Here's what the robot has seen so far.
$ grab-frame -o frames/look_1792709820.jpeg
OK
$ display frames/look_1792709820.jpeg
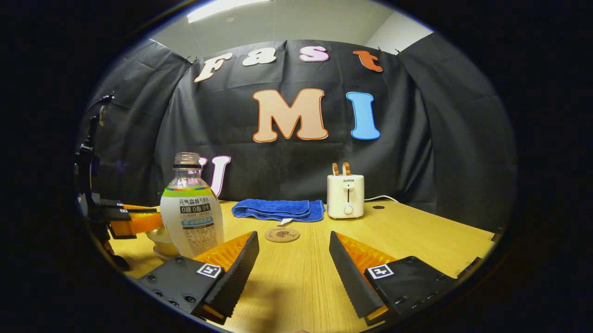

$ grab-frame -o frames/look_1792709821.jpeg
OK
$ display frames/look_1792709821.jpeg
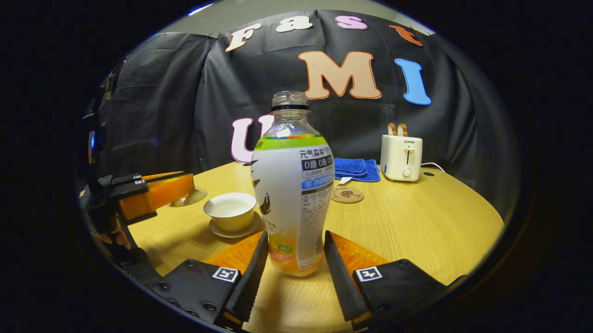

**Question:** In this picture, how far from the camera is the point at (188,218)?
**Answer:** Around 260 mm

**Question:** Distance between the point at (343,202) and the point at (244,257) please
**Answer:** Around 281 mm

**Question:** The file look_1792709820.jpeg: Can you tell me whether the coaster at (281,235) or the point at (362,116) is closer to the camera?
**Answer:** The coaster at (281,235)

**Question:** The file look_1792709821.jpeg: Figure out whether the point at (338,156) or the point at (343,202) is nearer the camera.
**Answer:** The point at (343,202)

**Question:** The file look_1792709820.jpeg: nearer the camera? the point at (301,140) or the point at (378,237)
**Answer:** The point at (378,237)

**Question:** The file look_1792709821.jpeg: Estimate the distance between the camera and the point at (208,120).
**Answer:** Around 781 mm

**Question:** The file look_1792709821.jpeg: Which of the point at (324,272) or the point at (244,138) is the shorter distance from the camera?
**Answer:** The point at (324,272)

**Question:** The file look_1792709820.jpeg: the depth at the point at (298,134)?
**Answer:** Around 694 mm

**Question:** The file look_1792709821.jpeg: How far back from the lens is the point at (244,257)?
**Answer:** Around 89 mm

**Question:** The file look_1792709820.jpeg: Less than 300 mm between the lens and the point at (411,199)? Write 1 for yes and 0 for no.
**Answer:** 0

